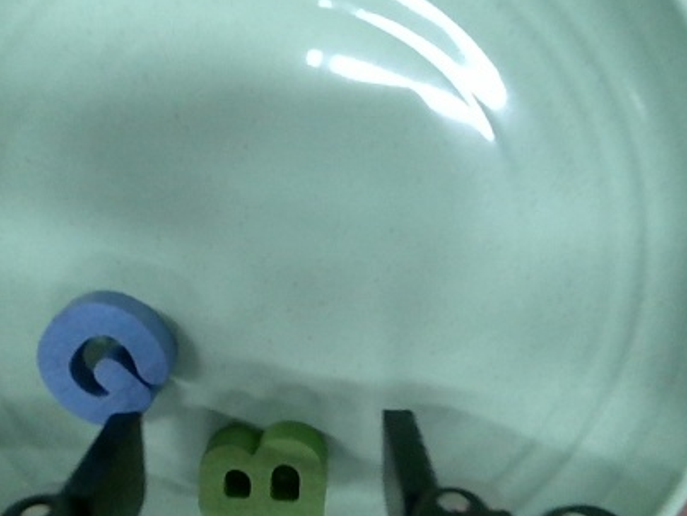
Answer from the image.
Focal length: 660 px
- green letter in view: Y
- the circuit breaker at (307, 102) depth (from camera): not visible
